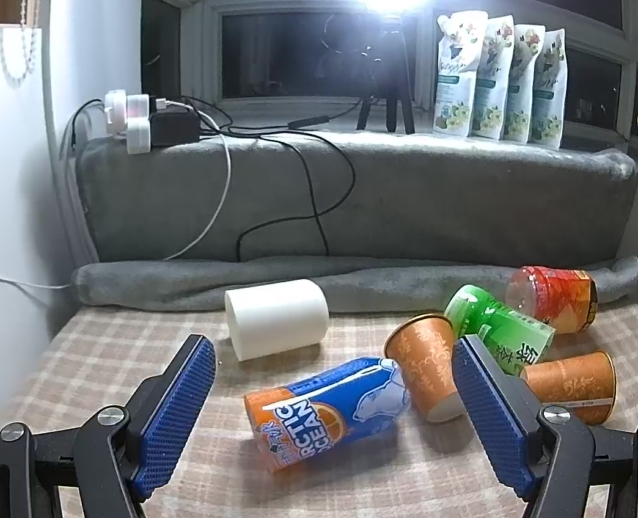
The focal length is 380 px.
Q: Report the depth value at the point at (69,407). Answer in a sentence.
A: The point at (69,407) is at a depth of 294 mm.
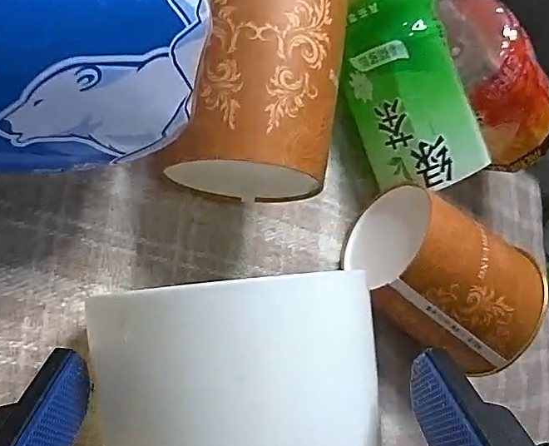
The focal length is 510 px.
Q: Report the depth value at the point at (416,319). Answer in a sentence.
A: The point at (416,319) is at a depth of 205 mm.
